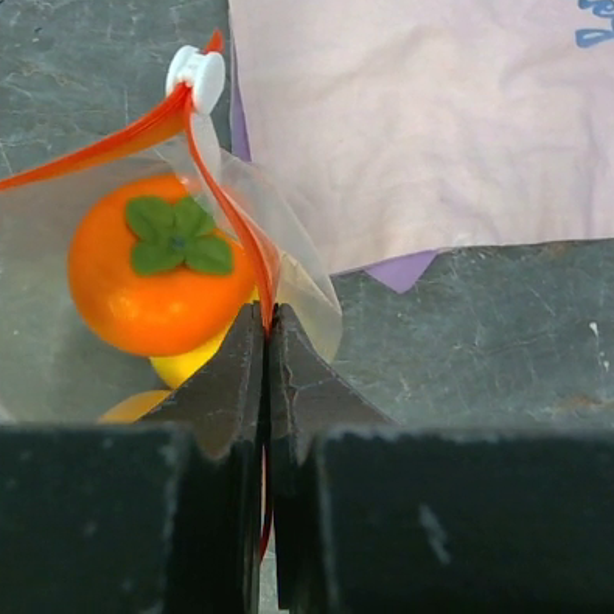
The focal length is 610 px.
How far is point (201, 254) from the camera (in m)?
0.246
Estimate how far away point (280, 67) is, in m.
0.389
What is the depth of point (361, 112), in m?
0.388
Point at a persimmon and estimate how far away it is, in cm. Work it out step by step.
Location: (159, 280)
Opposite edges: (94, 328), (211, 219)
Span in the image = √((211 - 94)² + (328 - 219)²) = 160 px
Actual span ≈ 6.8 cm
Depth = focal length · actual span / span in the image = 610 · 6.8 / 160 = 25.9 cm
